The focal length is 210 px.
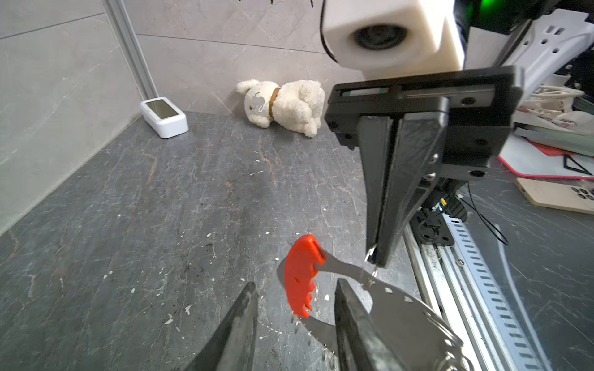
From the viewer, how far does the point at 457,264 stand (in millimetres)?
368

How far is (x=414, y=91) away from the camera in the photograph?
122mm

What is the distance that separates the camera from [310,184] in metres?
0.479

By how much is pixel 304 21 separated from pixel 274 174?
14.87 inches

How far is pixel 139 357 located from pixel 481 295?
1.647 ft

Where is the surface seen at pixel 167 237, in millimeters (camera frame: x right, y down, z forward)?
(-228, 103, 368)

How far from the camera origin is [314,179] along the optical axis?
1.614 feet

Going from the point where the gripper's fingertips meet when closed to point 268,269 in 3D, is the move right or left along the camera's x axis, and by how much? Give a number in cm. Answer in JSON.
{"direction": "left", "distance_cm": 4.6}

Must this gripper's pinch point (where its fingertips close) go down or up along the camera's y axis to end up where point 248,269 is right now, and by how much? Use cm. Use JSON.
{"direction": "down", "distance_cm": 9.2}

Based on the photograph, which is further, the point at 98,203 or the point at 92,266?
the point at 98,203

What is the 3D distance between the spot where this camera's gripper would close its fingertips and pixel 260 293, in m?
0.257

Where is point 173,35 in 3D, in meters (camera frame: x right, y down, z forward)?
(-0.344, -0.363, 0.578)

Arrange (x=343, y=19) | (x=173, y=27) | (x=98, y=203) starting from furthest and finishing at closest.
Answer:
(x=173, y=27) > (x=98, y=203) > (x=343, y=19)

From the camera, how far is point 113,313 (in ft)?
0.944

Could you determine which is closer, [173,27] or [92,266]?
[92,266]

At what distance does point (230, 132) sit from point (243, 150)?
9.0cm

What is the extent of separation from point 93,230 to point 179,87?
471 millimetres

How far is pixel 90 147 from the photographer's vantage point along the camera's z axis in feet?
1.663

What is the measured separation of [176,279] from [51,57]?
1.625ft

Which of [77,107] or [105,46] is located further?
[105,46]

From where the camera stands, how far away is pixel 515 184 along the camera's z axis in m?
0.521

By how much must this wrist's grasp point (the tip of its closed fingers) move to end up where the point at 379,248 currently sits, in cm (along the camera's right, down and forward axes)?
(4.5, -1.5, 1.6)

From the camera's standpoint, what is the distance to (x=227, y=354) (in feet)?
0.191

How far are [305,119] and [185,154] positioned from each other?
32.0 cm

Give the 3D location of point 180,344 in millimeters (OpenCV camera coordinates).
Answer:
(-150, 205, 270)

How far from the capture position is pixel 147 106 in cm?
56.9

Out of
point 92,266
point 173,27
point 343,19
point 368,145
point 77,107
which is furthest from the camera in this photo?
point 173,27
